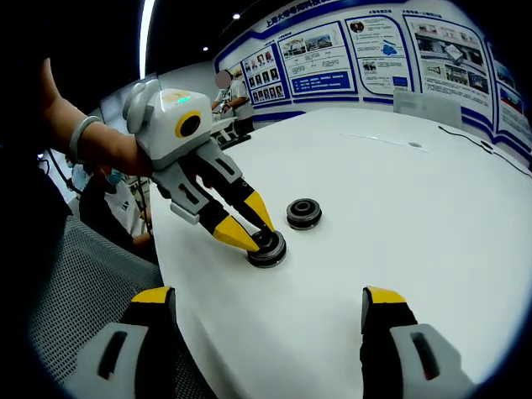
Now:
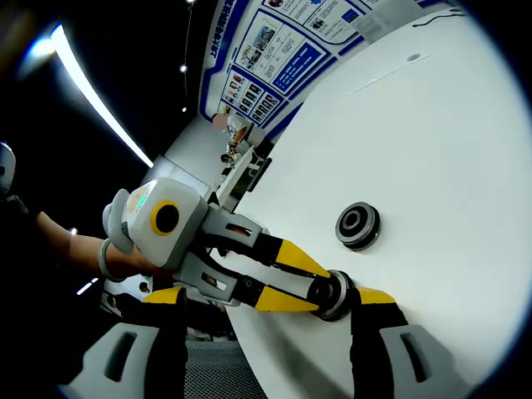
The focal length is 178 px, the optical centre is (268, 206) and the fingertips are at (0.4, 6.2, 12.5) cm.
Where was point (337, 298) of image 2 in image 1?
[272, 249]
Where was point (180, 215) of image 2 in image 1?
[196, 130]
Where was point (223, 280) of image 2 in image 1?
[197, 197]
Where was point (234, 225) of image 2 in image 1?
[223, 162]
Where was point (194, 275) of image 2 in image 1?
[173, 181]
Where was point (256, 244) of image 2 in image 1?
[234, 184]
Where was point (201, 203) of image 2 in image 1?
[209, 132]
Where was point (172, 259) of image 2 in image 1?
[166, 159]
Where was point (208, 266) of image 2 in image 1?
[187, 180]
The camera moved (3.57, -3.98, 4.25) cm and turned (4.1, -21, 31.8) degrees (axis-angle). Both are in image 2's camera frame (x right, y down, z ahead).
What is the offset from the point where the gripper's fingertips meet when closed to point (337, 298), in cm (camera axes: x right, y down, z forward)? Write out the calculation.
In image 1: (272, 249)
Lens distortion: too large to triangulate
Estimated depth: about 11.2 cm
Right of the camera: about 5.1 cm
Down from the camera: about 6.8 cm
From the fingertips = (right, down, depth) - fingertips = (5.1, 6.8, 11.2) - (0.4, 6.2, 12.5) = (4.7, 0.6, -1.3) cm
Is that point where the fingertips would close? maybe
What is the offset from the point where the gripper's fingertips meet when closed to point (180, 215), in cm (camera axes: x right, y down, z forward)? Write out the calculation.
In image 1: (196, 130)
Lens distortion: too large to triangulate
Estimated depth: about 13.7 cm
Right of the camera: about -7.5 cm
Down from the camera: about 0.7 cm
From the fingertips = (right, down, depth) - fingertips = (-7.5, 0.7, 13.7) - (0.4, 6.2, 12.5) = (-7.9, -5.5, 1.2) cm
Is that point where the fingertips would close? no
